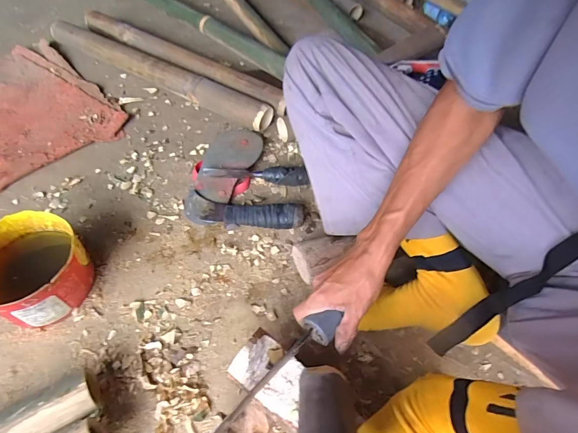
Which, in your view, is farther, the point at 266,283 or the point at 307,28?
the point at 307,28

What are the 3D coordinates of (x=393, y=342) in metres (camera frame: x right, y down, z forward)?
(0.149, 0.184, 0.530)

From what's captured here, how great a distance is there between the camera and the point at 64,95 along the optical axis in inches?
29.46

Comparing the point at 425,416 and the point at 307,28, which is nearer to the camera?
the point at 425,416

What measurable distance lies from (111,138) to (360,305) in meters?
0.595

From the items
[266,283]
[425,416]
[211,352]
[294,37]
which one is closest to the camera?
[425,416]

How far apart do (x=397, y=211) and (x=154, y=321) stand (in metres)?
0.373

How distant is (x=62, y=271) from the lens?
0.434m

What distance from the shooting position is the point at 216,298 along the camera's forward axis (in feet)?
1.759

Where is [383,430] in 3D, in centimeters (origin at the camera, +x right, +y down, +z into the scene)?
(9.3, 21.6, 36.4)

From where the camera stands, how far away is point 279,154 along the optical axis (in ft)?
2.329

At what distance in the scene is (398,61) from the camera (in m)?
0.743

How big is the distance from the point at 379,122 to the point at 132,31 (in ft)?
2.395

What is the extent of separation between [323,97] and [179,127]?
1.308ft

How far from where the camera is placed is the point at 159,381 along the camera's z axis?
45.9cm

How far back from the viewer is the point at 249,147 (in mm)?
683

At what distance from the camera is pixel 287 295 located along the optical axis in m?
0.550

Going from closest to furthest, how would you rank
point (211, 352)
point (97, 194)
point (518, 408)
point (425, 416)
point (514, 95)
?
point (518, 408) < point (514, 95) < point (425, 416) < point (211, 352) < point (97, 194)

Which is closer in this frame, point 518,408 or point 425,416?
point 518,408

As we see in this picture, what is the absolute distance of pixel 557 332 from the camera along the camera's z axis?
1.104ft

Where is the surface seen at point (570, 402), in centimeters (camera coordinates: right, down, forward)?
(17.4, 11.6, 23.9)

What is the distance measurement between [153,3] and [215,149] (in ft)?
1.997

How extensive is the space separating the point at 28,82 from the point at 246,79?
1.714 ft
